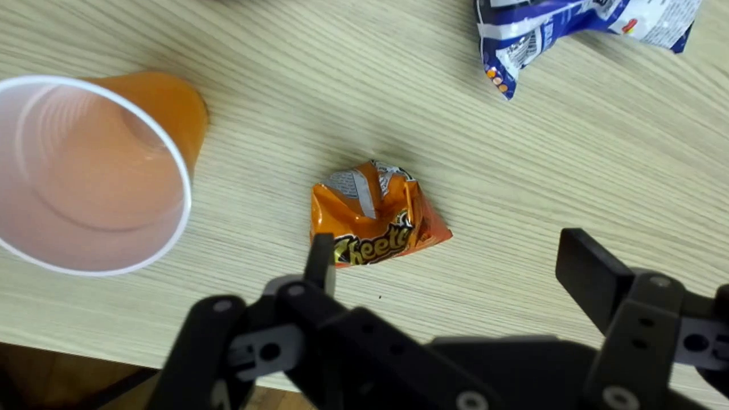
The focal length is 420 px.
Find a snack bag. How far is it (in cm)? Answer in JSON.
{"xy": [386, 217], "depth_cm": 25.9}
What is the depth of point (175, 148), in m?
0.175
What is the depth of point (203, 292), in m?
0.345
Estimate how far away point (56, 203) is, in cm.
20.3
